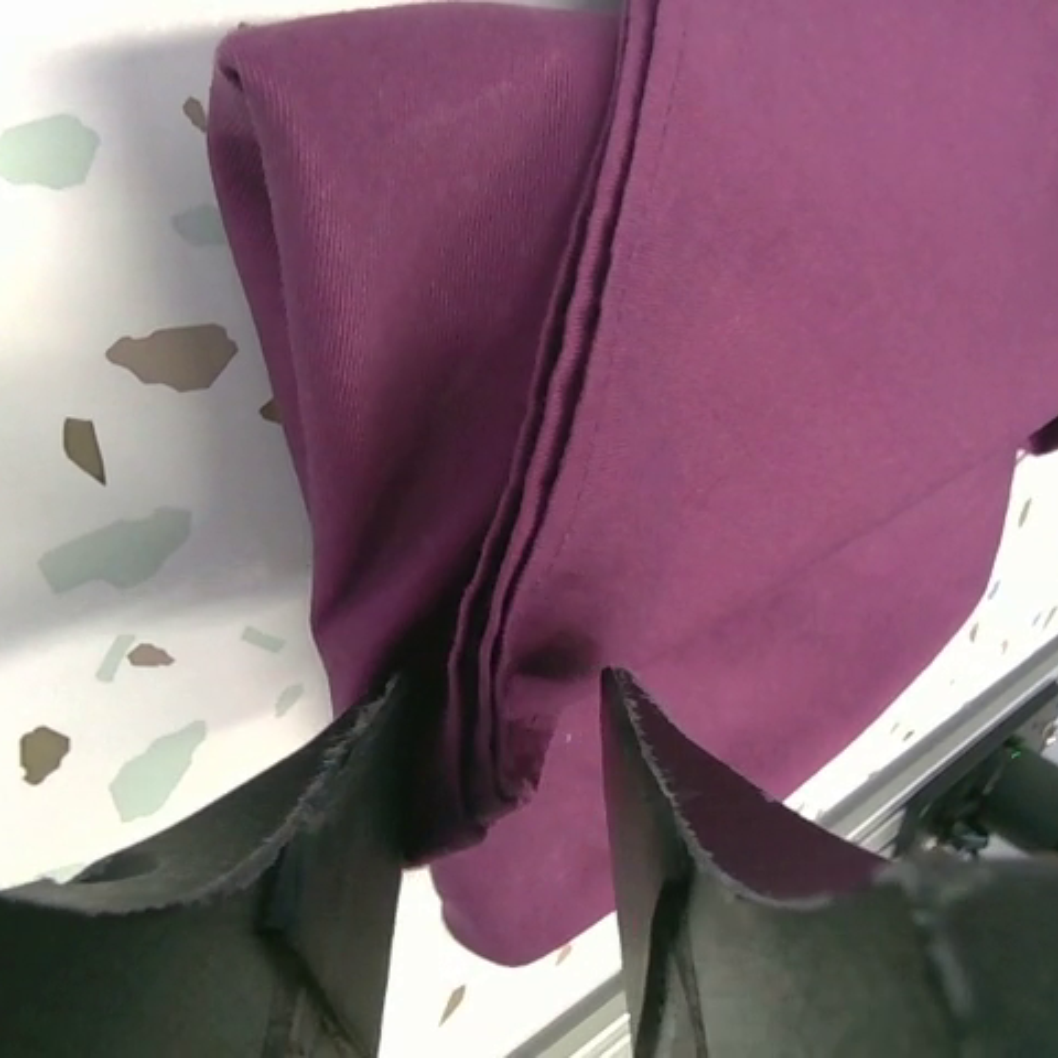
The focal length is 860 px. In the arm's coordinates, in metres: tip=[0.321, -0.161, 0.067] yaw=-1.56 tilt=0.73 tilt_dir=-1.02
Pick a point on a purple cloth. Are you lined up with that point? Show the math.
Purple cloth: at (673, 320)
Where the gripper would land if it went straight down: (511, 678)
Gap right in the picture ≈ 0.036 m
Gap up in the picture ≈ 0.057 m
Picture right, in the arm's axes = (cos(yaw), sin(yaw)) = (cos(-1.56), sin(-1.56)) = (0.011, -1.000)
Picture up, in the arm's axes = (-sin(yaw), cos(yaw)) = (1.000, 0.011)
Move = gap right × picture right + gap up × picture up = 0.036 × (0.011, -1.000) + 0.057 × (1.000, 0.011) = (0.057, -0.035) m
Target = tip + move = (0.321, -0.161) + (0.057, -0.035) = (0.378, -0.196) m
Distance to move = √(0.057² + (-0.035)²) = 0.067 m
Lined up (within 0.02 m)? 0.067 ≥ 0.02, so no
